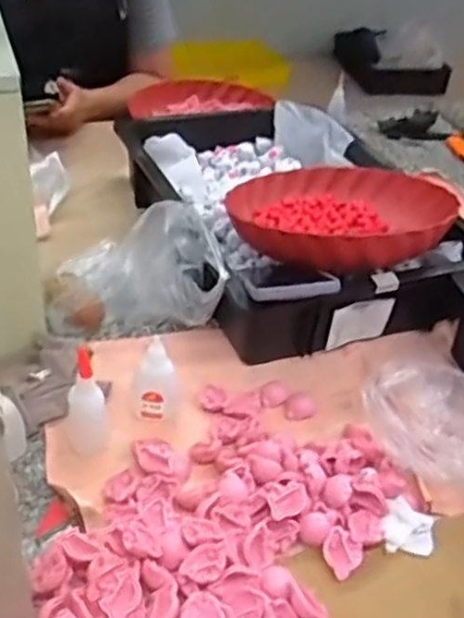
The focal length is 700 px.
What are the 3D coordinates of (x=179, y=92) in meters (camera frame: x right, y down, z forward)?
(-0.093, -0.375, 1.246)

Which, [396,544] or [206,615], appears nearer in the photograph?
[206,615]

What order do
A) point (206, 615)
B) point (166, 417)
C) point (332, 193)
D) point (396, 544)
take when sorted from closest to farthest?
1. point (206, 615)
2. point (396, 544)
3. point (166, 417)
4. point (332, 193)

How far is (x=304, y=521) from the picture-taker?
54.6 centimetres

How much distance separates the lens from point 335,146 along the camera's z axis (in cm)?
101.9

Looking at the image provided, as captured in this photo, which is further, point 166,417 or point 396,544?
point 166,417

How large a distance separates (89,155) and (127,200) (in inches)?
5.89

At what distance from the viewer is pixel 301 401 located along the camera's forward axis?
27.00 inches

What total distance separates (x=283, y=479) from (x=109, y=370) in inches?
8.97

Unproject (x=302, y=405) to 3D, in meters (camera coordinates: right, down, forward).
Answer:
(0.069, 0.095, 0.684)

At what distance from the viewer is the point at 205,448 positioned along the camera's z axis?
612 millimetres

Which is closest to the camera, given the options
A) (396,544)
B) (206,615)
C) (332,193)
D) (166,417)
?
(206,615)

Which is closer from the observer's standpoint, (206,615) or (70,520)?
(206,615)

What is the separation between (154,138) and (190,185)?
0.102 meters

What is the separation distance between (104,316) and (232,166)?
359mm

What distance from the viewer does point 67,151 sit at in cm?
110.4

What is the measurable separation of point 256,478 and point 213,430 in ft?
0.240

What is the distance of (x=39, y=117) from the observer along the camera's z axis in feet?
3.532

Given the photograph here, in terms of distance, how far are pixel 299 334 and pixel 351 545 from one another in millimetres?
242

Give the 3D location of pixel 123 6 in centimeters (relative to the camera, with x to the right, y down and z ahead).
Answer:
(-19.5, -53.4, 127.2)

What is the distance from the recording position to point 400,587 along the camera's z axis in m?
0.533

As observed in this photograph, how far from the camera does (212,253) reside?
677 millimetres

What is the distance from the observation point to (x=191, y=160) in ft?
3.133
